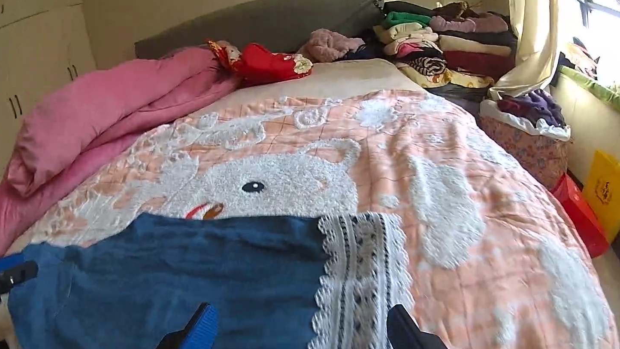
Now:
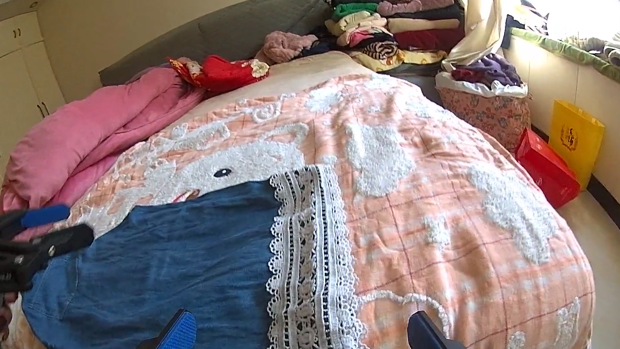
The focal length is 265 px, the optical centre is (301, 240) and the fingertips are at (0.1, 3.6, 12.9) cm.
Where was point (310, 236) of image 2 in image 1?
[369, 322]
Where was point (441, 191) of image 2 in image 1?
[512, 270]
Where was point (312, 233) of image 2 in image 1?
[371, 319]
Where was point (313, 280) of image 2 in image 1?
out of view
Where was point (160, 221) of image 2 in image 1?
[169, 243]
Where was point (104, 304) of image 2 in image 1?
[95, 335]
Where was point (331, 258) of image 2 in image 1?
out of view
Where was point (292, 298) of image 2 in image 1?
out of view
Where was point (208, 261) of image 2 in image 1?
[227, 320]
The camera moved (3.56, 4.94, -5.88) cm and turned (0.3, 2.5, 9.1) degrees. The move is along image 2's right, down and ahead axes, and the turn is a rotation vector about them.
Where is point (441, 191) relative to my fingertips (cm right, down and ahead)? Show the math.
In image 1: (512, 270)
Lens distortion: too large to triangulate
Depth ≈ 24.4 cm
Right of the camera ≈ 14.6 cm
Down from the camera ≈ -5.1 cm
From the fingertips = (right, down, depth) - fingertips = (14.6, -5.1, 24.4) - (0.1, 3.6, 12.9) = (14.5, -8.7, 11.5) cm
Would closing now pinch that exact spot? no
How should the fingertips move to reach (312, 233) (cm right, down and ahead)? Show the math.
In image 1: (371, 319)
Lens distortion: small
Corrected for the turn = (371, 319) rotated by (-0.3, -2.5, -9.1) degrees = (370, 309)
Disparity in y = 309 - 233 = 76 px
Pixels from centre = 309 - 240 = 69 px
Depth = (focal length * move down - pixels from centre * move ahead) / disparity = (265 * 4.94 - 69 * (-5.88)) / 76 = (1309.1 - (-405.72)) / 76 = 1714.82 / 76 = 22.6 cm
Right of the camera = (x - centre x) * depth / focal length = (312 - 301) * 22.6 / 265 = 0.9 cm
Down from the camera = (y - centre y) * depth / focal length = (233 - 240) * 22.6 / 265 = -0.6 cm
From the fingertips = (right, down, depth) - fingertips = (0.9, -0.6, 22.6) - (0.1, 3.6, 12.9) = (0.8, -4.2, 9.7) cm
Would closing now pinch that exact spot? no
